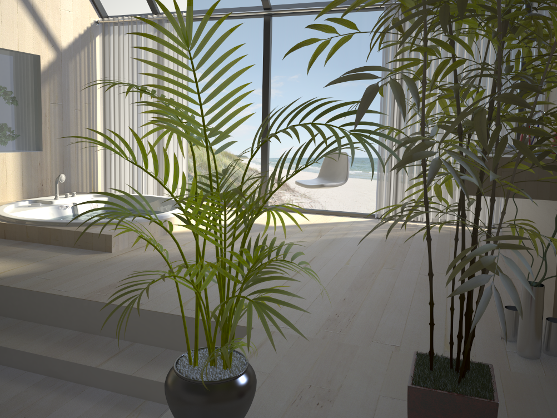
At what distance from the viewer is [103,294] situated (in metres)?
2.57

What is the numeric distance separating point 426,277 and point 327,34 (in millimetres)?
13045

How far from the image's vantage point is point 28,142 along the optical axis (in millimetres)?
4914

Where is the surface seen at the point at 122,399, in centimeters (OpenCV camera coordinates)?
(-65, 79, 210)

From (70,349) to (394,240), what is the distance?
256 centimetres

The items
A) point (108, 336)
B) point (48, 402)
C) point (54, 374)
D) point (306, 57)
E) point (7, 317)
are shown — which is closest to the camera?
point (48, 402)

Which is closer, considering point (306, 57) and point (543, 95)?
point (543, 95)

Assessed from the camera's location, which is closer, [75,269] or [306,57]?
[75,269]

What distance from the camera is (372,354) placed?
1.96 m

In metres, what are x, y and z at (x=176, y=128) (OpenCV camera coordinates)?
(-0.27, -0.21, 1.30)

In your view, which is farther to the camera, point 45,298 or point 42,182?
point 42,182

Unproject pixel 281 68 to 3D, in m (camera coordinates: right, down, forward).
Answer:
(0.10, -4.34, 14.91)

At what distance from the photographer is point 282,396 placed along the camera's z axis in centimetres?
165

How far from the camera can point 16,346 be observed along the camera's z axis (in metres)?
2.35

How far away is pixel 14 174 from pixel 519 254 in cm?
485

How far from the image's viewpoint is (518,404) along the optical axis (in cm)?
164

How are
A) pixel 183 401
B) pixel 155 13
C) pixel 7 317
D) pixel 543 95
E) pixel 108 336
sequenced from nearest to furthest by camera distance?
pixel 183 401, pixel 108 336, pixel 7 317, pixel 543 95, pixel 155 13

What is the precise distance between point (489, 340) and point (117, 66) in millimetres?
4969

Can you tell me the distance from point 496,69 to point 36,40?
4959 millimetres

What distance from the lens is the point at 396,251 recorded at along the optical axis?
3.63m

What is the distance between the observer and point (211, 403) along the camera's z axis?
130cm

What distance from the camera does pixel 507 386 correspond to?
175 centimetres

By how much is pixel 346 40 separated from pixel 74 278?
7.50ft
